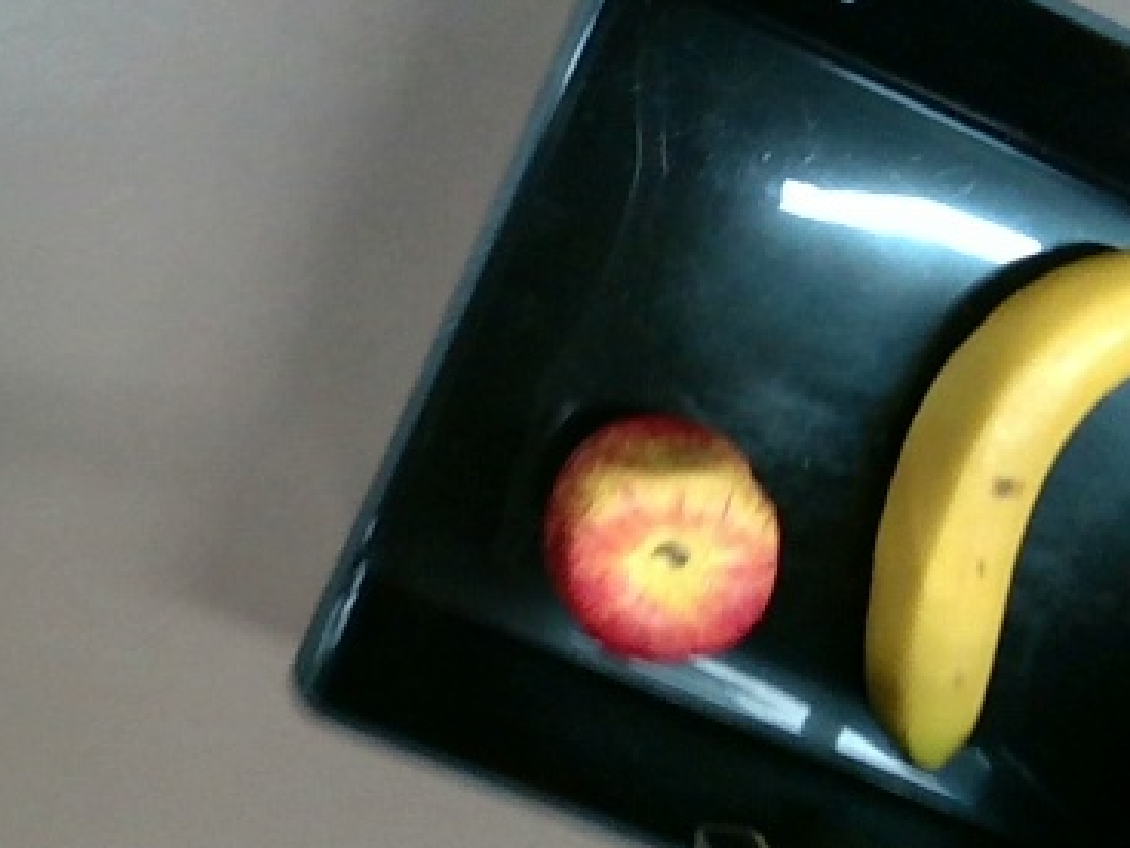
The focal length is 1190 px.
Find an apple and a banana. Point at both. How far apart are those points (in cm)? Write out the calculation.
Apple: pixel (658, 511), depth: about 34.1 cm
Banana: pixel (1100, 318), depth: about 35.8 cm
Offset across the image: about 14.9 cm
Depth offset = 35.8 - 34.1 = 1.7 cm
Total distance = sqrt(offset across the image^2 + depth offset^2) = sqrt(14.9^2 + 1.7^2) = 15.0 cm
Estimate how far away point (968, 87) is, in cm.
35.9
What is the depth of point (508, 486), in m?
0.411
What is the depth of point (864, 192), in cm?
38.4
